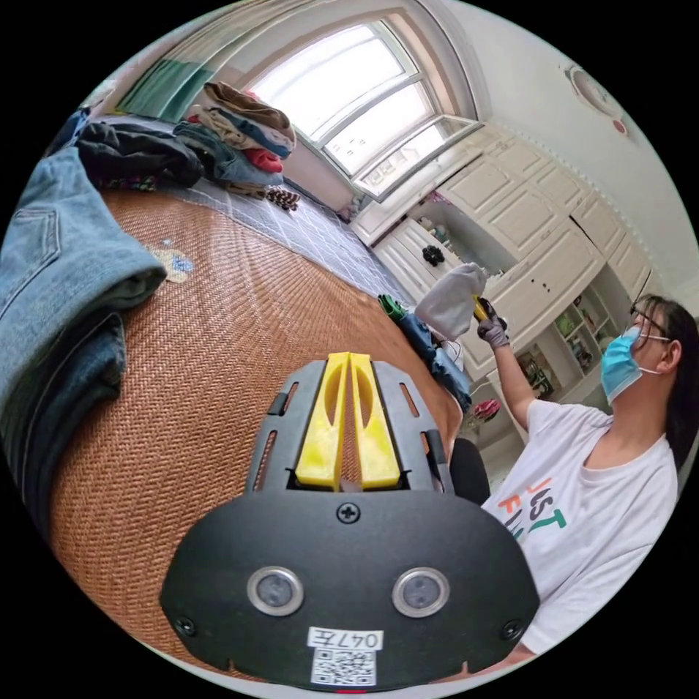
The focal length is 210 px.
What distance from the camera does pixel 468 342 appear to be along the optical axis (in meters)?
1.954

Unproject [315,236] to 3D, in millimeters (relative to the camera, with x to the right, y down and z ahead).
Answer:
(-220, -723, 1192)

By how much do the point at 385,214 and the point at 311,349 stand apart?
275.9 centimetres

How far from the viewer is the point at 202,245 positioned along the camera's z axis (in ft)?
1.033

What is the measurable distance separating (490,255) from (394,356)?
2.521m

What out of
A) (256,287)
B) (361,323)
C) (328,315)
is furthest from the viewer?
(361,323)

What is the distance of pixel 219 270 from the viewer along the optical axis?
1.051 ft

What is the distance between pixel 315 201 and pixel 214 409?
10.264ft

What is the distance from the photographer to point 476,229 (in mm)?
1996

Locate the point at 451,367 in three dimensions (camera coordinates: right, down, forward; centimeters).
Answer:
(72.6, 12.8, 136.1)

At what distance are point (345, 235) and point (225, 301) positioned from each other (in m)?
2.365

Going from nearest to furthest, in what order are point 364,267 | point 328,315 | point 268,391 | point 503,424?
point 268,391 < point 328,315 < point 364,267 < point 503,424

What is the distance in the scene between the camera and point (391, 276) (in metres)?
2.464

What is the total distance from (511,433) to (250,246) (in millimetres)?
3301

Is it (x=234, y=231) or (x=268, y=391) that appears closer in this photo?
(x=268, y=391)

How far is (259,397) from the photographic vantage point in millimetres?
234

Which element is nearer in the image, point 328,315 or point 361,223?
point 328,315

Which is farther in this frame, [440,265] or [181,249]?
[440,265]

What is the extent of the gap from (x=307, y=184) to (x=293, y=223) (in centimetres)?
193.0

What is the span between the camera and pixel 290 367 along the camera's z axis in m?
0.319

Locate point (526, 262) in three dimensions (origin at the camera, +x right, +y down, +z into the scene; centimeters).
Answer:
(188.7, -94.5, 159.1)

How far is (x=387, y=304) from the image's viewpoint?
4.029ft

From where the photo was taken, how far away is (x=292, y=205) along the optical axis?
41.91 inches
